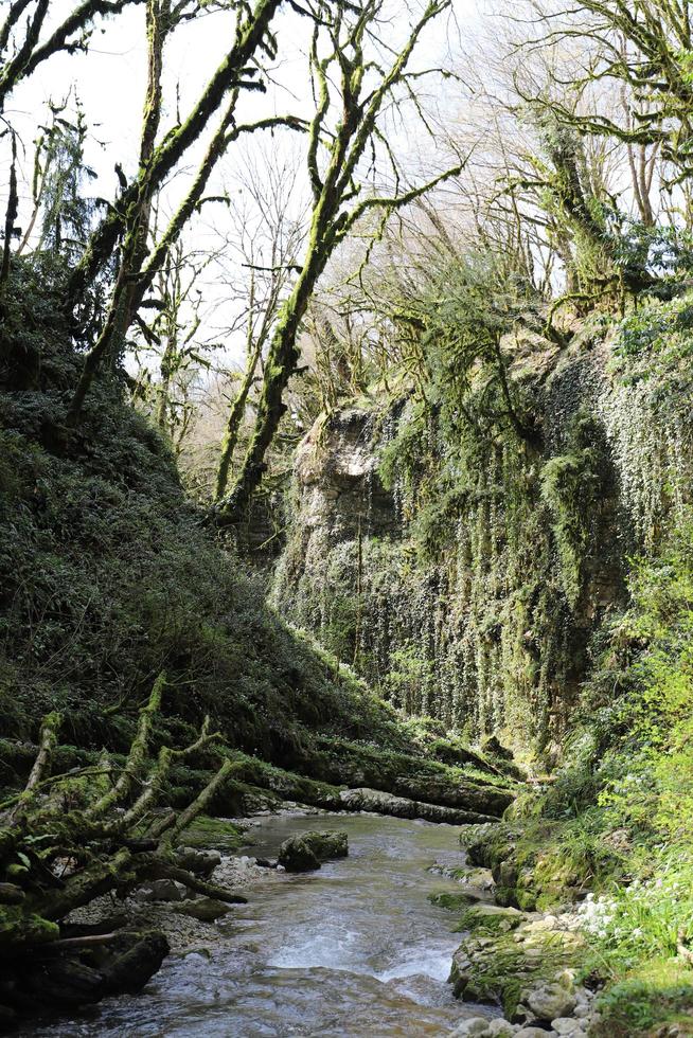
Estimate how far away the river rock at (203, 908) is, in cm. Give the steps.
Edge pixels: (178, 903), (226, 914)
Actual size ≈ 32.8 cm
Apparent size = √((226 - 178)² + (914 - 903)²) = 49 px
Focal length ≈ 770 px
Depth = focal length × actual size / apparent size = 770 × 32.8 / 49 = 515.4 cm
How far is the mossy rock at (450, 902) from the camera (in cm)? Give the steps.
Edge pixels: (427, 898), (479, 899)
Actual size ≈ 42.1 cm
Apparent size = √((479 - 427)² + (899 - 898)²) = 52 px
Depth = focal length × actual size / apparent size = 770 × 42.1 / 52 = 623.4 cm
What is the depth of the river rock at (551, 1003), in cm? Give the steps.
Edge pixels: (525, 1003), (576, 1003)
Actual size ≈ 24.9 cm
Apparent size = 576 - 525 = 51 px
Depth = focal length × actual size / apparent size = 770 × 24.9 / 51 = 375.9 cm
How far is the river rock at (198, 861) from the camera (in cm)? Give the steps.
Edge pixels: (176, 860), (220, 863)
Actual size ≈ 34.4 cm
Apparent size = √((220 - 176)² + (863 - 860)²) = 44 px
Depth = focal length × actual size / apparent size = 770 × 34.4 / 44 = 602.0 cm
